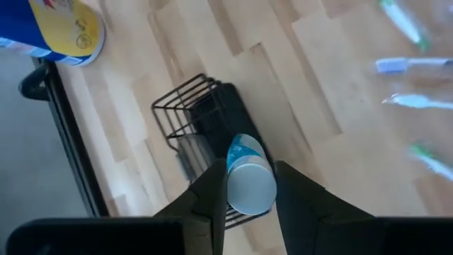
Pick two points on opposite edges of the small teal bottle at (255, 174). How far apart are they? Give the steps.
True size: about 1.8 cm
Opposite edges: (228, 174), (273, 174)
Apparent size = 273 - 228 = 45 px
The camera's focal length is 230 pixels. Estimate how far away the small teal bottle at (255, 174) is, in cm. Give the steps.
Distance from the camera = focal length * true size / apparent size = 230 * 1.8 / 45 = 9.2 cm
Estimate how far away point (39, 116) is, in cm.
42.8
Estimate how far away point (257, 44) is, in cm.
29.9
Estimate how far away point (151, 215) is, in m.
0.354
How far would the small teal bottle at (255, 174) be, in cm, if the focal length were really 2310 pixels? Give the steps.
Distance from the camera = focal length * true size / apparent size = 2310 * 1.8 / 45 = 92.4 cm
